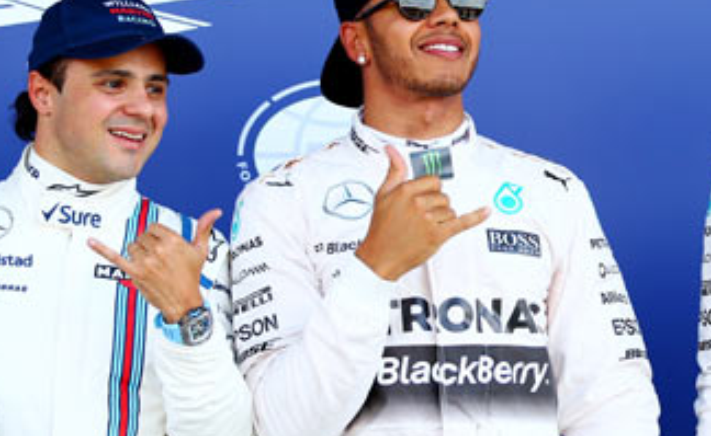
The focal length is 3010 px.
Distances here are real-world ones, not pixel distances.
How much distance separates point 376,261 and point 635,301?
239 centimetres

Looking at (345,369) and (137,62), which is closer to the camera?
(345,369)

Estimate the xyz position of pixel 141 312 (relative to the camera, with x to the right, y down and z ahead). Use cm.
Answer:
(-36, 16, 514)

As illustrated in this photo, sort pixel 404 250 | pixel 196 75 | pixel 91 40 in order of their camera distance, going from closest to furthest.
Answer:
pixel 404 250
pixel 91 40
pixel 196 75

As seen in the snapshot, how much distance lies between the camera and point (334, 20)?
6.67 m

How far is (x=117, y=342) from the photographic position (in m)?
5.06

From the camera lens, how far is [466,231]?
193 inches

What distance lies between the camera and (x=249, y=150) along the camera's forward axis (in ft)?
21.7

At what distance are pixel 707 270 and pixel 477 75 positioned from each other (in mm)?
1641

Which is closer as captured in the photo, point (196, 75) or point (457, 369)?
point (457, 369)

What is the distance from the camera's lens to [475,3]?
16.8 ft

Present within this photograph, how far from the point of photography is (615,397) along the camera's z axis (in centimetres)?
489

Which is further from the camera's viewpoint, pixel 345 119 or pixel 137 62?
pixel 345 119

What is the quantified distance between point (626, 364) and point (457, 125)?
1.93 feet

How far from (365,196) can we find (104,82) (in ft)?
1.89

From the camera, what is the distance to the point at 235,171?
21.6ft

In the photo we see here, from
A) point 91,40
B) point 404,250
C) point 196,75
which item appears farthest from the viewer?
point 196,75

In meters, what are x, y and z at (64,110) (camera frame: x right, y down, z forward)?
(-0.51, -0.19, 5.33)

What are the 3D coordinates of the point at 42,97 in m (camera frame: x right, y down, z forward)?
(-0.56, -0.22, 5.43)

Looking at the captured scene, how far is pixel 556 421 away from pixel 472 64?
0.67m

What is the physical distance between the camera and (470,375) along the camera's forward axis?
479 centimetres

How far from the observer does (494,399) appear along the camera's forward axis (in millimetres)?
4801

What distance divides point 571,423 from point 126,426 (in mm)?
738
